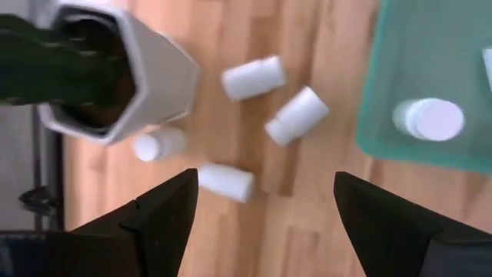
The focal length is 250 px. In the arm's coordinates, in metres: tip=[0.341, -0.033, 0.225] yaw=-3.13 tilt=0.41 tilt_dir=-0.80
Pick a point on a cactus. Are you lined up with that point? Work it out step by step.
Cactus: at (57, 72)
Where the gripper would land: (306, 146)
Error right in the picture ≈ -0.175 m
Error up in the picture ≈ 0.069 m
Picture right, in the arm's axes = (cos(yaw), sin(yaw)) = (cos(-3.13), sin(-3.13)) = (-1.000, -0.012)
Picture up, in the arm's axes = (-sin(yaw), cos(yaw)) = (0.012, -1.000)
Move = error right × picture right + error up × picture up = -0.175 × (-1.000, -0.012) + 0.069 × (0.012, -1.000) = (0.176, -0.067) m
Target = tip + move = (0.341, -0.033) + (0.176, -0.067) = (0.517, -0.100) m
Distance to move = √(0.176² + (-0.067)²) = 0.188 m
Lined up (within 0.02 m)? 0.188 ≥ 0.02, so no
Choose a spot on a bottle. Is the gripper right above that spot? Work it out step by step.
Bottle: at (427, 118)
Where the gripper would land: (306, 146)
Error right in the picture ≈ 0.110 m
Error up in the picture ≈ 0.033 m
Picture right, in the arm's axes = (cos(yaw), sin(yaw)) = (cos(-3.13), sin(-3.13)) = (-1.000, -0.012)
Picture up, in the arm's axes = (-sin(yaw), cos(yaw)) = (0.012, -1.000)
Move = error right × picture right + error up × picture up = 0.110 × (-1.000, -0.012) + 0.033 × (0.012, -1.000) = (-0.110, -0.034) m
Target = tip + move = (0.341, -0.033) + (-0.110, -0.034) = (0.231, -0.067) m
Distance to move = √((-0.110)² + (-0.034)²) = 0.115 m
Lined up (within 0.02 m)? 0.115 ≥ 0.02, so no
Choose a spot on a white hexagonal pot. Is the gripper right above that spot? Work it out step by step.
White hexagonal pot: at (164, 68)
Where the gripper would land: (306, 146)
Error right in the picture ≈ -0.138 m
Error up in the picture ≈ 0.088 m
Picture right, in the arm's axes = (cos(yaw), sin(yaw)) = (cos(-3.13), sin(-3.13)) = (-1.000, -0.012)
Picture up, in the arm's axes = (-sin(yaw), cos(yaw)) = (0.012, -1.000)
Move = error right × picture right + error up × picture up = -0.138 × (-1.000, -0.012) + 0.088 × (0.012, -1.000) = (0.139, -0.086) m
Target = tip + move = (0.341, -0.033) + (0.139, -0.086) = (0.480, -0.119) m
Distance to move = √(0.139² + (-0.086)²) = 0.163 m
Lined up (within 0.02 m)? 0.163 ≥ 0.02, so no
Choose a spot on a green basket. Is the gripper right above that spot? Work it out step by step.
Green basket: at (433, 31)
Where the gripper would land: (306, 146)
Error right in the picture ≈ 0.135 m
Error up in the picture ≈ 0.127 m
Picture right, in the arm's axes = (cos(yaw), sin(yaw)) = (cos(-3.13), sin(-3.13)) = (-1.000, -0.012)
Picture up, in the arm's axes = (-sin(yaw), cos(yaw)) = (0.012, -1.000)
Move = error right × picture right + error up × picture up = 0.135 × (-1.000, -0.012) + 0.127 × (0.012, -1.000) = (-0.133, -0.129) m
Target = tip + move = (0.341, -0.033) + (-0.133, -0.129) = (0.208, -0.162) m
Distance to move = √((-0.133)² + (-0.129)²) = 0.185 m
Lined up (within 0.02 m)? 0.185 ≥ 0.02, so no
